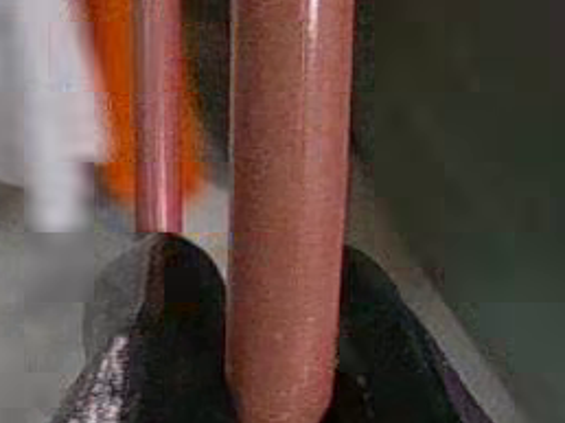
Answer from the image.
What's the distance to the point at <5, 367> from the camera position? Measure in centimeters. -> 78.8 cm
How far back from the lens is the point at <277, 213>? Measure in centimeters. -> 6.4 cm
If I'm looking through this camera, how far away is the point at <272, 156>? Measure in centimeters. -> 6.4 cm
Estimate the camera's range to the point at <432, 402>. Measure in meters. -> 0.065 m
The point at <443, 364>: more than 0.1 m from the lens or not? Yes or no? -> no
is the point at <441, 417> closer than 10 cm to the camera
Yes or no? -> yes
